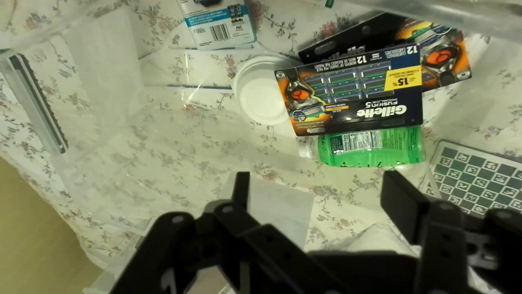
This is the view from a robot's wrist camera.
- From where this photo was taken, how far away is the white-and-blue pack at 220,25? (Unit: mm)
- 436 millimetres
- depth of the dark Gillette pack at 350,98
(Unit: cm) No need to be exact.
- 44 centimetres
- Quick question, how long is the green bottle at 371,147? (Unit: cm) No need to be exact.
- 22 centimetres
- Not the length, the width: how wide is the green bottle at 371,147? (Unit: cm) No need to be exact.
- 6 centimetres
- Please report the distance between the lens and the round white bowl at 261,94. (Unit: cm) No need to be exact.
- 50 centimetres
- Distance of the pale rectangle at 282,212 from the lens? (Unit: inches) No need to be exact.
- 21 inches
